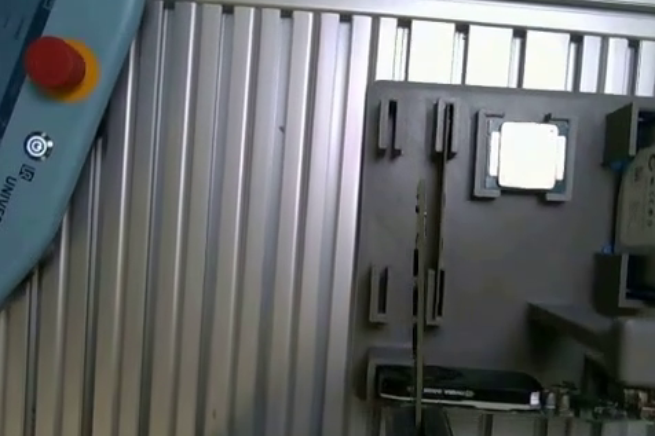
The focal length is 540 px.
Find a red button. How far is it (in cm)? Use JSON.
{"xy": [55, 63], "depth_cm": 30.5}
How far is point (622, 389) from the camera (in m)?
0.323
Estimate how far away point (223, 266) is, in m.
0.371
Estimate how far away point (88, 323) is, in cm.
37.4
